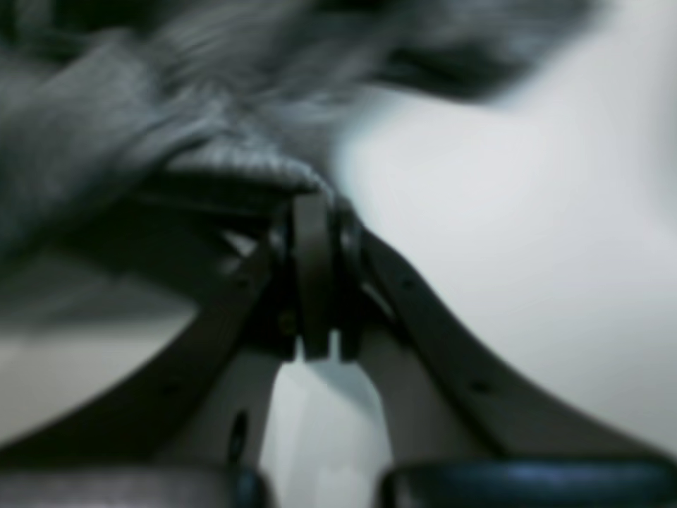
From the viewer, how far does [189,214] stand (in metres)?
0.145

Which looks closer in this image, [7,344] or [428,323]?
[428,323]

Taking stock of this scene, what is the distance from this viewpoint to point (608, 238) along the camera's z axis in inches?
6.61

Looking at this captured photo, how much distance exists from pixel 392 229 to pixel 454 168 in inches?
1.55

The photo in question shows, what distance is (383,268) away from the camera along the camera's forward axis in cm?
8.9

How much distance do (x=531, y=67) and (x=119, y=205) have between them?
0.186 m

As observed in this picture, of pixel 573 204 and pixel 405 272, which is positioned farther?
pixel 573 204

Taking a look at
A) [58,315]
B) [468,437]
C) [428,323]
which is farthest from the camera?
[58,315]

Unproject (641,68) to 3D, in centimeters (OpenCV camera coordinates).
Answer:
(14.0, -8.6, 18.1)

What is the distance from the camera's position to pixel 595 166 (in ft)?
0.567

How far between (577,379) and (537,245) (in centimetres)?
5.6

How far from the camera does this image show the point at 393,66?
168 millimetres

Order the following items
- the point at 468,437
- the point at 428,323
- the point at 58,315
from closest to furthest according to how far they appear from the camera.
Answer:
1. the point at 468,437
2. the point at 428,323
3. the point at 58,315

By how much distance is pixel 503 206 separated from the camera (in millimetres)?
167

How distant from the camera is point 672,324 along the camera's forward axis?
0.163m

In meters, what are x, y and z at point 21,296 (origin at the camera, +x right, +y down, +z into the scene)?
(-0.117, 0.016, 0.139)

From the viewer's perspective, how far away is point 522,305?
0.524 ft

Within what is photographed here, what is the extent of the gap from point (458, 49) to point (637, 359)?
0.150m

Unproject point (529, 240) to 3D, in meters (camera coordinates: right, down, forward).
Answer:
(0.080, -0.006, 0.165)

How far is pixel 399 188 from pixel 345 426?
9.8cm

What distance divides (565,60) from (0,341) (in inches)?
10.38

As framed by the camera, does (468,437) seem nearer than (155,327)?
Yes

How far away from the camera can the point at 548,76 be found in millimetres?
178
